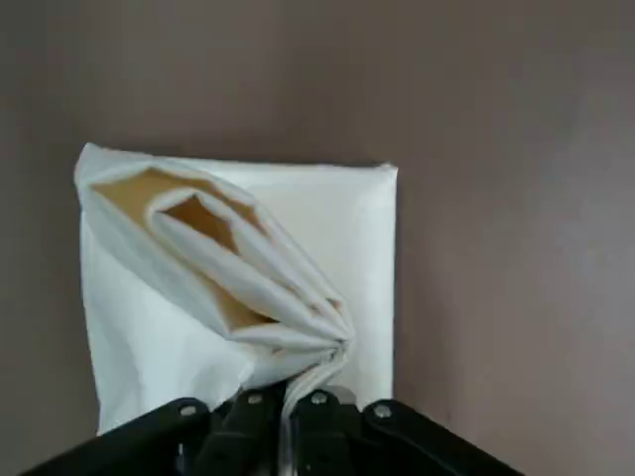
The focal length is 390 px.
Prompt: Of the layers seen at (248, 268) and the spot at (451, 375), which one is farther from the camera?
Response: The spot at (451, 375) is the farther one.

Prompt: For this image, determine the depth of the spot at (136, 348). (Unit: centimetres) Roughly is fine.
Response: Maybe 17 centimetres.

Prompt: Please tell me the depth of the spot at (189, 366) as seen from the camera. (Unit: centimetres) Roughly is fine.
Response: Close to 17 centimetres.

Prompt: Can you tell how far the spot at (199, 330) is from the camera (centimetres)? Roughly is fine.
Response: I'd say 17 centimetres.

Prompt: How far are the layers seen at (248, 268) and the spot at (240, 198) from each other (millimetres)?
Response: Roughly 32 millimetres.

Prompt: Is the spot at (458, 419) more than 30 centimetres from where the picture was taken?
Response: no

